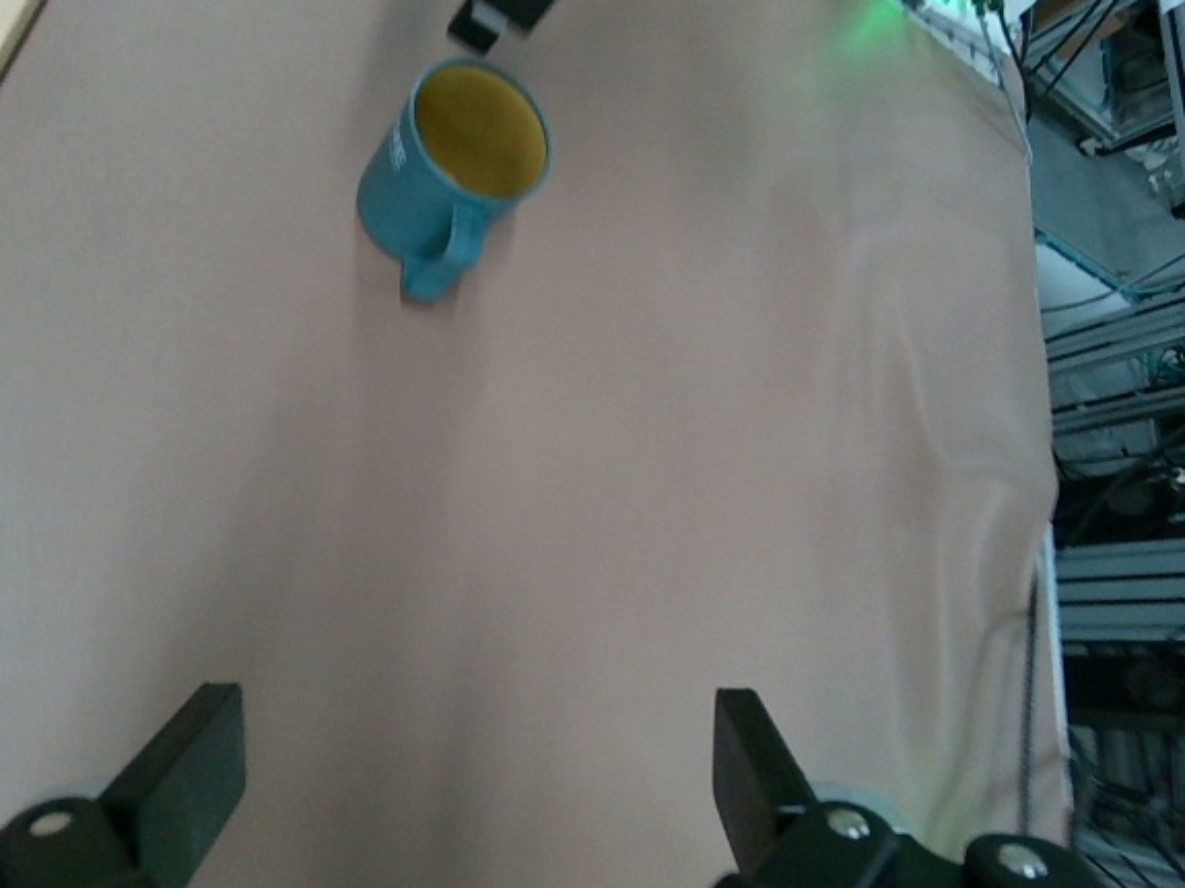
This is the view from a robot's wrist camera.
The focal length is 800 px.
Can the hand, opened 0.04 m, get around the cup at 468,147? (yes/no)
no

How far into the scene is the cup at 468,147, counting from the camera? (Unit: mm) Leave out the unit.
452

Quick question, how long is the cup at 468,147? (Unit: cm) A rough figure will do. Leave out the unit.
12

